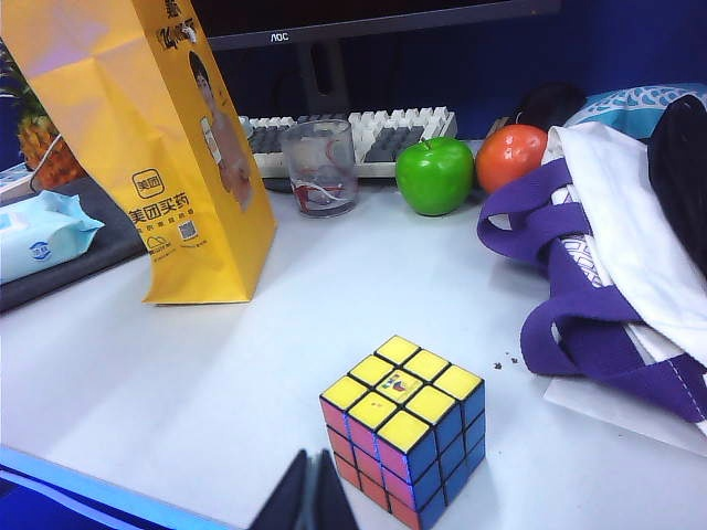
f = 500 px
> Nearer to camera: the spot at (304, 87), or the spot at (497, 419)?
the spot at (497, 419)
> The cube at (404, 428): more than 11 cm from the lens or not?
yep
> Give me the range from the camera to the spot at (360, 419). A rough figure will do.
~23 cm
